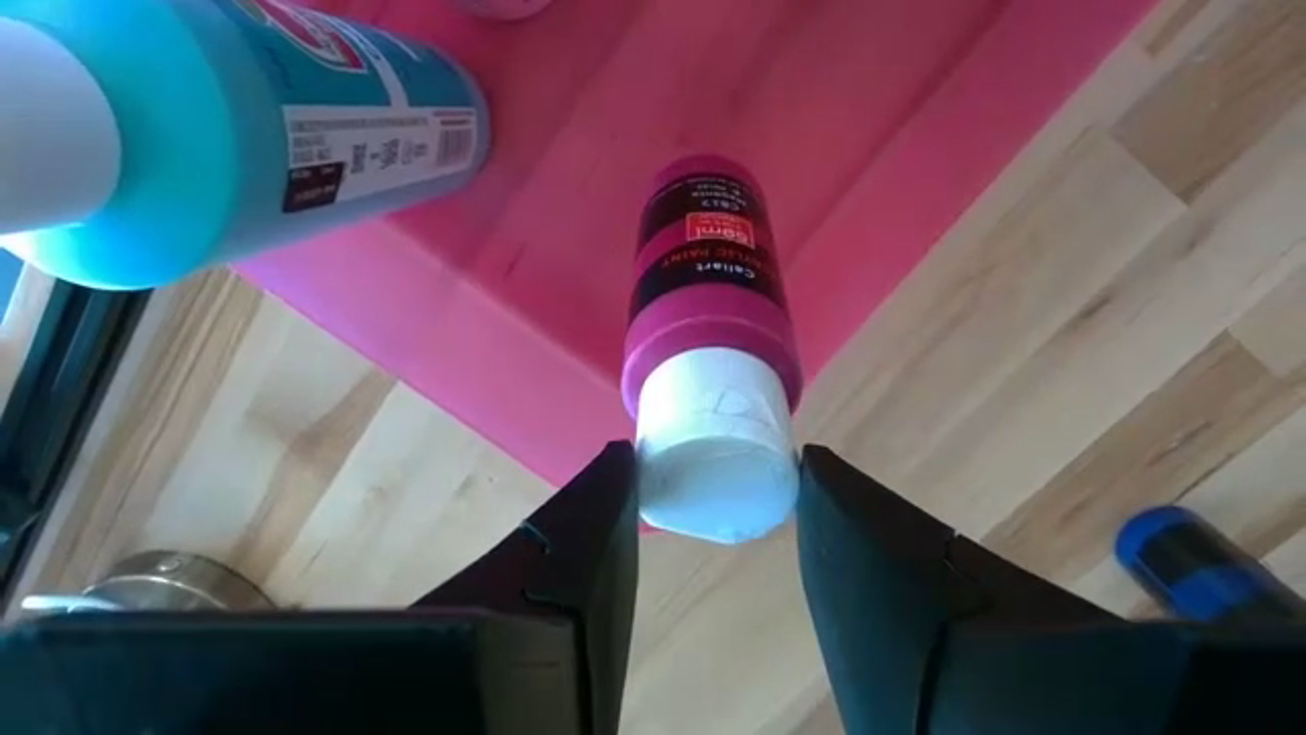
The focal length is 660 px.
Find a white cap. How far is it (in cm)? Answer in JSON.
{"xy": [715, 435], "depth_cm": 9.6}
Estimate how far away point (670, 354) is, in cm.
11.4
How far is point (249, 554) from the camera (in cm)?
29.2
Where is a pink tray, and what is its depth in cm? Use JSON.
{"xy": [878, 101], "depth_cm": 20.9}
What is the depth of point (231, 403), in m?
0.265
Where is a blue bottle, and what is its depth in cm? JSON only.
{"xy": [225, 125], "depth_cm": 9.4}
